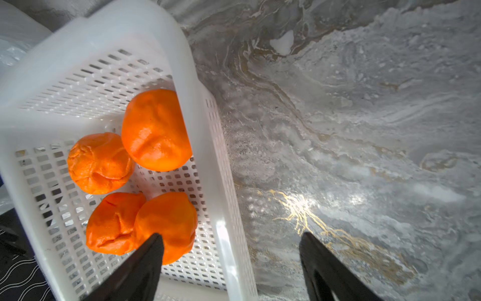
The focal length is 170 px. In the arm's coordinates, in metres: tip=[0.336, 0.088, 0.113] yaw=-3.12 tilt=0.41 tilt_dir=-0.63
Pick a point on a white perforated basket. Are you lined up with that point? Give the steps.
White perforated basket: at (119, 53)
Going straight down, the gripper lands at: (264, 175)
Offset right in the picture: about -0.083 m
Offset up in the picture: about 0.101 m
Picture right, in the arm's axes = (cos(yaw), sin(yaw)) = (cos(-3.12), sin(-3.12)) = (-1.000, -0.022)
Picture up, in the arm's axes = (-sin(yaw), cos(yaw)) = (0.022, -1.000)
Move = offset right * picture right + offset up * picture up = -0.083 * (-1.000, -0.022) + 0.101 * (0.022, -1.000) = (0.085, -0.099) m
Target = tip + move = (0.336, 0.088) + (0.085, -0.099) = (0.421, -0.011) m
Length of the move = sqrt(0.085^2 + (-0.099)^2) = 0.130 m
Lined up (within 0.02 m)? 0.130 >= 0.02, so no
